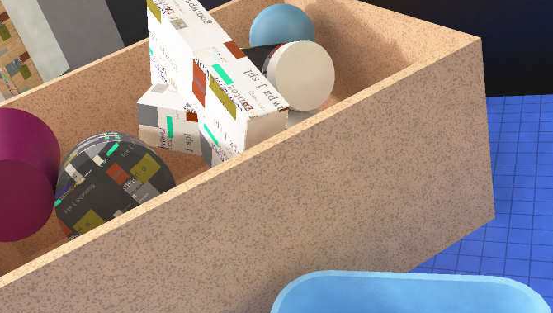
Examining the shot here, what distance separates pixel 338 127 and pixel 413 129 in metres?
0.065

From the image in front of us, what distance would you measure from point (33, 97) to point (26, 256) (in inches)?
7.16

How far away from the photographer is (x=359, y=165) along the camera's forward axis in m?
0.421

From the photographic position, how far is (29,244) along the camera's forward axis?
0.638m

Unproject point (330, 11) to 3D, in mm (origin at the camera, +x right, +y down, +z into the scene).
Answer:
(53, -142, 583)

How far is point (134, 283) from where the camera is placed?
37.2 centimetres

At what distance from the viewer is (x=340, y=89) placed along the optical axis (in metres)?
0.646

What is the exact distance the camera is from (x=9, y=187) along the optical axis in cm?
40.8

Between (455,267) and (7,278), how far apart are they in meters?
0.334

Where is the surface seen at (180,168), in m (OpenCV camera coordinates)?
(-0.112, 0.014, 0.689)

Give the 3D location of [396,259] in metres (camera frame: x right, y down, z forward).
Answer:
(0.096, 0.083, 0.480)

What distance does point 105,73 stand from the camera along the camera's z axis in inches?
23.79

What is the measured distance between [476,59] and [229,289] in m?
0.241

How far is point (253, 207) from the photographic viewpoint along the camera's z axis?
0.392 metres

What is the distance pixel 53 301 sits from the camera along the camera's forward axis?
0.349 m

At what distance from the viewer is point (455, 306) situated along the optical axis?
0.383 metres

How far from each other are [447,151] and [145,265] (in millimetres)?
241
